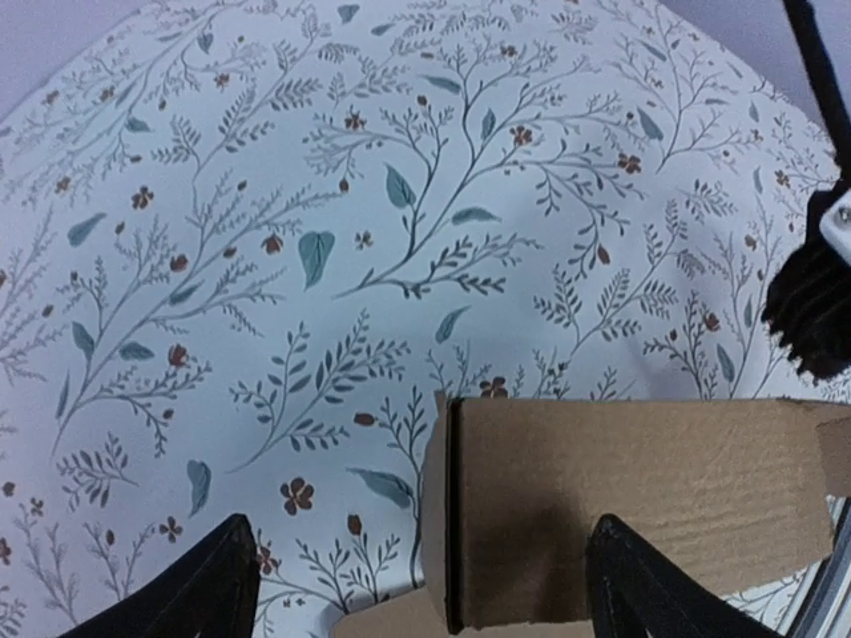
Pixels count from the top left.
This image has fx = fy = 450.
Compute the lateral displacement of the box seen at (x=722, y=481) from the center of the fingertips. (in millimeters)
Close to 83 millimeters to the right.
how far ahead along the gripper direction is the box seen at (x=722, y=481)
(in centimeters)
I'd say 1.0 centimeters.
